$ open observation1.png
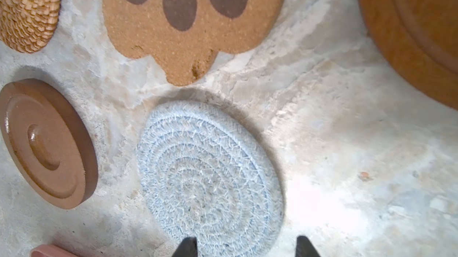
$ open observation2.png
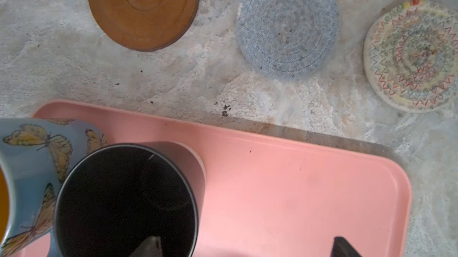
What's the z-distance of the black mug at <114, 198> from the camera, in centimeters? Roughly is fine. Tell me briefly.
Maybe 20 cm.

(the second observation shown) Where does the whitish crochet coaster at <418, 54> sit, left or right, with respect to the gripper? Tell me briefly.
Right, I think.

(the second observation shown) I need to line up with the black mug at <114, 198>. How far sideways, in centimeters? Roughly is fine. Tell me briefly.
Should be 10 cm left.

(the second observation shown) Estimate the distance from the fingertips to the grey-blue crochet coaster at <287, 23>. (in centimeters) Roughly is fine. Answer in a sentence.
That's about 21 cm.

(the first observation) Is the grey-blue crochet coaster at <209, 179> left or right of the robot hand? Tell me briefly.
Easy: left.

